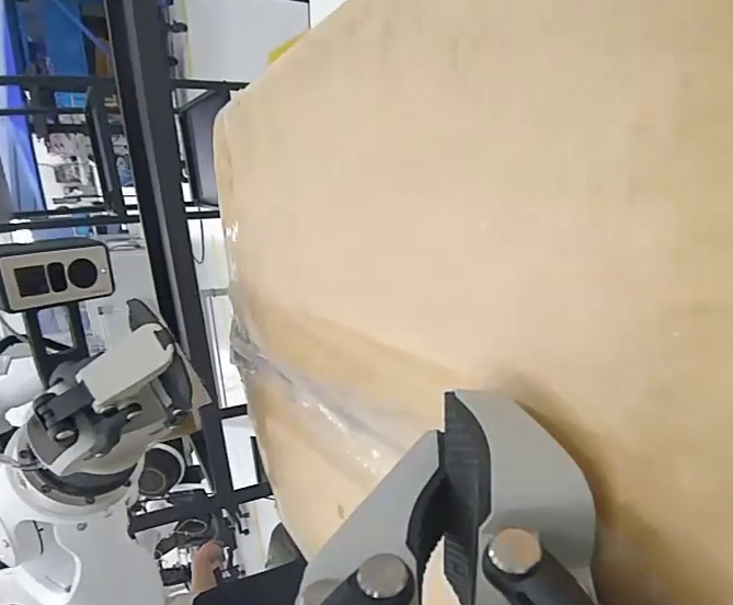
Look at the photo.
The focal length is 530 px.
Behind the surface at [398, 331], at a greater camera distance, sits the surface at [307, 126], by 1.6 inches.
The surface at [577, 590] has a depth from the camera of 2.7 inches.
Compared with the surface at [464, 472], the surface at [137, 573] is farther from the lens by 12.9 inches.
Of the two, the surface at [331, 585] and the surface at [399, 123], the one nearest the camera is the surface at [331, 585].
